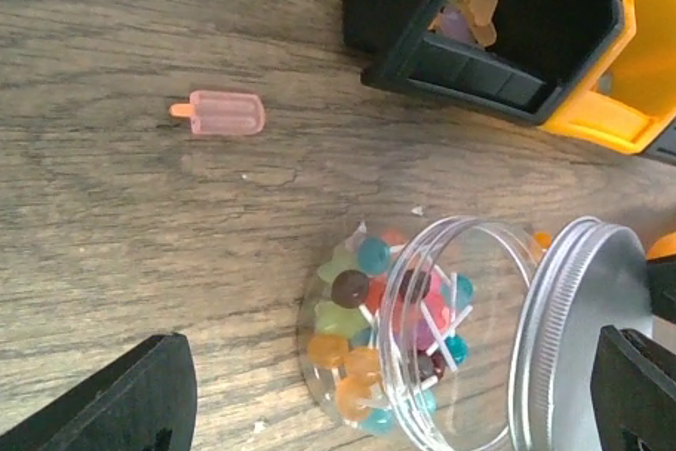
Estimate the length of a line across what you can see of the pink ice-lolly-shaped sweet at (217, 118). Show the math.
Actual span ≈ 1.5 cm
Endpoints: (216, 133), (219, 92)
Span in pixels = √((219 − 216)² + (133 − 92)²) = 41 px
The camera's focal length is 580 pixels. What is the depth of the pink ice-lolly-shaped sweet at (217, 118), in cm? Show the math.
Depth = focal length × actual span ÷ span in pixels = 580 × 1.5 ÷ 41 = 21.2 cm
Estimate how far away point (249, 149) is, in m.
0.216
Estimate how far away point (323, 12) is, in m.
0.250
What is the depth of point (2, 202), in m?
0.158
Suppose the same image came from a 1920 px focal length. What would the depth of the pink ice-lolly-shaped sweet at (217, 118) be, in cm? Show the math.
Depth = focal length × actual span ÷ span in pixels = 1920 × 1.5 ÷ 41 = 70.2 cm
